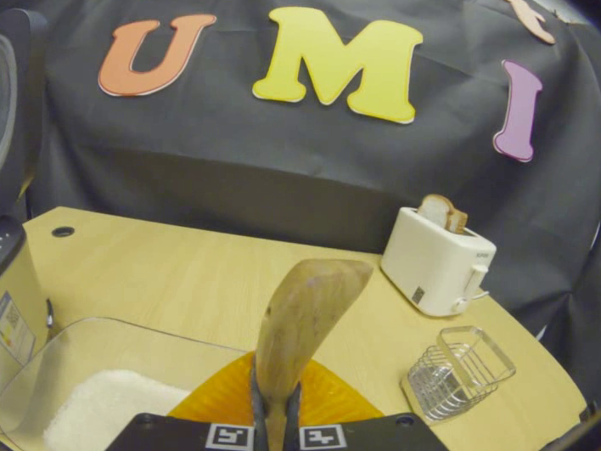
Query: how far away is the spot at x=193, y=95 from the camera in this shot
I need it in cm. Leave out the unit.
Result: 55.4
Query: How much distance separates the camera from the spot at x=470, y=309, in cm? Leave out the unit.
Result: 47.6
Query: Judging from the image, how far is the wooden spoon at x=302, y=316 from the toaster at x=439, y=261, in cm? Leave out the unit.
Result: 40.6
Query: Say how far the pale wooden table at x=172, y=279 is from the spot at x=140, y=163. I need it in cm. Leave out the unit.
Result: 39.1
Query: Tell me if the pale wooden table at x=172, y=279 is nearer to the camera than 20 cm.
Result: No.
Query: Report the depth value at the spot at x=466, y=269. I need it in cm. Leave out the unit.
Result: 39.7
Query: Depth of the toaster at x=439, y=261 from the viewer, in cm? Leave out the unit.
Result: 42.4
